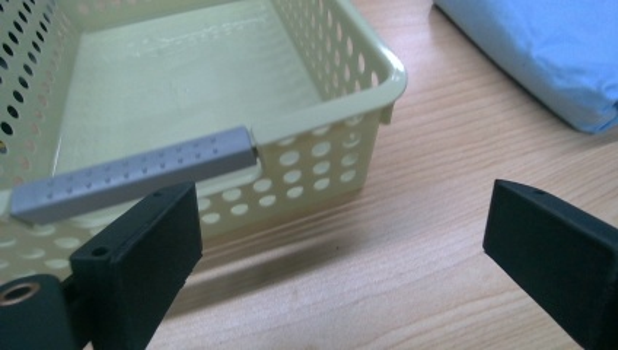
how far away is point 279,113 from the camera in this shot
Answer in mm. 234 millimetres
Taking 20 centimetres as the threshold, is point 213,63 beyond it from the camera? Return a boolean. true
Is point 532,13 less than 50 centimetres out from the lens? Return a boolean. true
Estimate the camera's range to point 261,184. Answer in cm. 15.2 centimetres
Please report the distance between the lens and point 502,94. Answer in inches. 9.2 inches
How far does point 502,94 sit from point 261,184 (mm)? 197 millimetres
